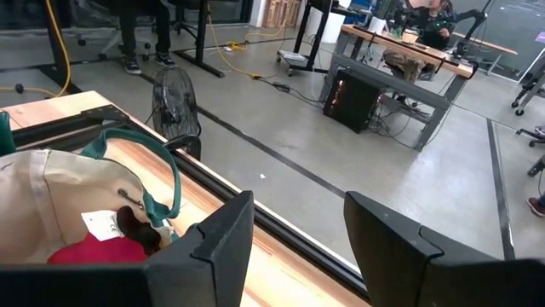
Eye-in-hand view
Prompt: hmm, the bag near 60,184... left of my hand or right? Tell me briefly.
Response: left

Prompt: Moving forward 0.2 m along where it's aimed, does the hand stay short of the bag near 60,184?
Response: nope

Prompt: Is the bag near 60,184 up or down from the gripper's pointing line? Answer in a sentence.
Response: You'd move down.

